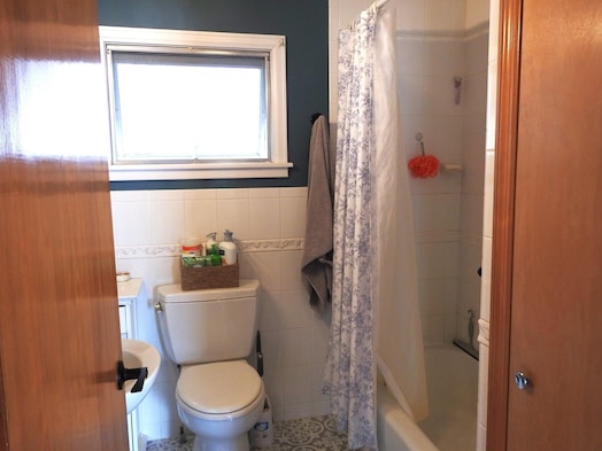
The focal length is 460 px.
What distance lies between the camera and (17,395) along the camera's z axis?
0.52 meters

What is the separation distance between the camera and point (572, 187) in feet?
2.71

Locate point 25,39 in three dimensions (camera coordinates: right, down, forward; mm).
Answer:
(-341, -231, 588)

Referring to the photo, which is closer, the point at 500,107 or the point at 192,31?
the point at 500,107

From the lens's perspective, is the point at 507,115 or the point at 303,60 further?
the point at 303,60

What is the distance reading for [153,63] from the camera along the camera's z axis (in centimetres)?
225

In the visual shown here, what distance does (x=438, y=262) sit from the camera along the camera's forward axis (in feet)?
8.32

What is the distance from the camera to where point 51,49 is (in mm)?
692

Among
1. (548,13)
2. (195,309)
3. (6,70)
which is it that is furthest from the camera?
(195,309)

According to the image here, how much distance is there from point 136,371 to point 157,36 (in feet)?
5.39

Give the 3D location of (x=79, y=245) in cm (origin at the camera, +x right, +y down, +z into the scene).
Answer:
(-37, 3, 79)

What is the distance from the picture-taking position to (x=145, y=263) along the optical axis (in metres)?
2.26

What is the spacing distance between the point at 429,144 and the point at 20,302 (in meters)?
2.24

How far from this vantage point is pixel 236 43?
222 centimetres

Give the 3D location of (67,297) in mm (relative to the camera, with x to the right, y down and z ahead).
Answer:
(-351, 109, 709)

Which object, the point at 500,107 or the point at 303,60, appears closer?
the point at 500,107

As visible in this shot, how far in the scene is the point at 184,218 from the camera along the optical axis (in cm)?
227

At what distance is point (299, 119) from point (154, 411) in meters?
1.66

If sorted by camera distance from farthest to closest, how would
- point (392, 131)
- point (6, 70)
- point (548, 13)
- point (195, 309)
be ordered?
point (195, 309) → point (392, 131) → point (548, 13) → point (6, 70)

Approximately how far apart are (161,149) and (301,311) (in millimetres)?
1098

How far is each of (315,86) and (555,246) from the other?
1681mm

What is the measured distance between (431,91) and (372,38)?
28.8 inches

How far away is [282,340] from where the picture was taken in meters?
2.45
